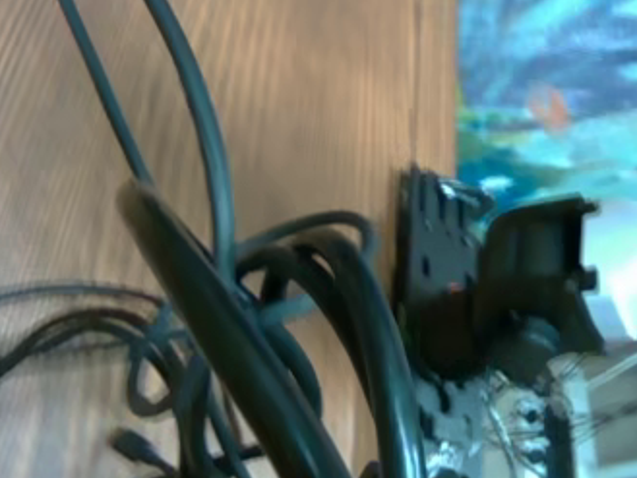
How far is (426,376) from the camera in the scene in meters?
0.398

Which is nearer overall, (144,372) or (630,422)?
(144,372)

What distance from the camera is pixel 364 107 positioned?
0.528m

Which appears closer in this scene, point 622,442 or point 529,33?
point 529,33

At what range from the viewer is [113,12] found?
44.6 centimetres

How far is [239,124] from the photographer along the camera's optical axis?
0.459 m

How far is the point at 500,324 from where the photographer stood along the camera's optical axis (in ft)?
1.054

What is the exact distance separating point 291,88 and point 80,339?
24.5cm

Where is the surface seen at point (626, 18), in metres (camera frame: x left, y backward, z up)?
(-0.423, -0.825, 0.306)

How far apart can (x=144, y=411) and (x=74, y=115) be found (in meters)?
0.180

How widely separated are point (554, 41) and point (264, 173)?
2.036 ft

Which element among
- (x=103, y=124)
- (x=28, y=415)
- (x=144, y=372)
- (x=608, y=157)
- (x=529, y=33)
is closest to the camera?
(x=28, y=415)

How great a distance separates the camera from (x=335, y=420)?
0.400 m

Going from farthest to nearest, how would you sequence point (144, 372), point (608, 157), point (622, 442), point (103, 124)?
point (622, 442)
point (608, 157)
point (103, 124)
point (144, 372)

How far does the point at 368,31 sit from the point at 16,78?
0.292 meters

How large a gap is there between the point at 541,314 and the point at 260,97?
0.884 ft

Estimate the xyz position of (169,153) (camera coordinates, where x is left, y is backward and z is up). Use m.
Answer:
(0.092, -0.424, 0.054)

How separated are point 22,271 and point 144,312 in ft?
0.207

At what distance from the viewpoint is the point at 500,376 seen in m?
0.359

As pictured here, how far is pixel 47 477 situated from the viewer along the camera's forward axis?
319 mm

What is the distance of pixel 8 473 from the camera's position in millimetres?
313

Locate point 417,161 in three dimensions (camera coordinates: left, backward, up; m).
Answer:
(-0.085, -0.532, 0.066)
